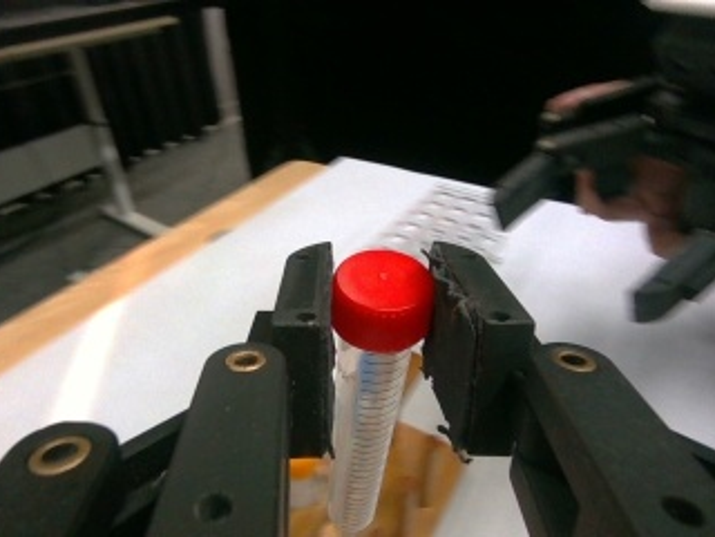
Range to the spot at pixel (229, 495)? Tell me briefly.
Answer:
It's about 1.8 inches away.
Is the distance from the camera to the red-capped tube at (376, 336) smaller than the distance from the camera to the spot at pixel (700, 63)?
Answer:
Yep.
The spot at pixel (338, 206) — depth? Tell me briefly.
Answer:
Maybe 24.7 inches.
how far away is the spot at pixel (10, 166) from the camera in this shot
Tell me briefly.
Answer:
It's about 59.7 inches away.
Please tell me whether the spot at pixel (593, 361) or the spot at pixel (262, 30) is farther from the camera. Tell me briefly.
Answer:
I'd go with the spot at pixel (262, 30).
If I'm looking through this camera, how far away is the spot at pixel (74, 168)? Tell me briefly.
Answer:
Its depth is about 66.6 inches.
